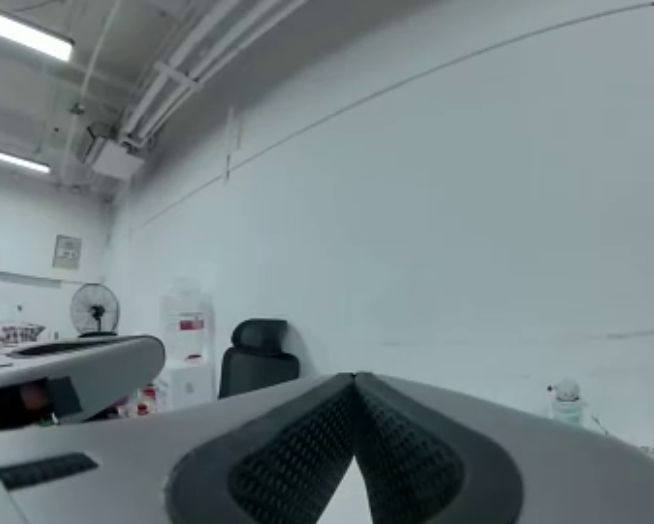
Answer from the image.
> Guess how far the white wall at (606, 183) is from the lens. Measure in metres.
Looks like 0.633 metres.
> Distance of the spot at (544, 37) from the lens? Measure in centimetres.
That's 74.0 centimetres.
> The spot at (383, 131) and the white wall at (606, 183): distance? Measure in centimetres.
The distance is about 89.6 centimetres.
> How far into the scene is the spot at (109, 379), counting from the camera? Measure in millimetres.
It's roughly 127 millimetres from the lens.
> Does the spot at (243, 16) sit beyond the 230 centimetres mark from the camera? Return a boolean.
false
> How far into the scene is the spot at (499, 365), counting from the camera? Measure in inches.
Approximately 32.0 inches.
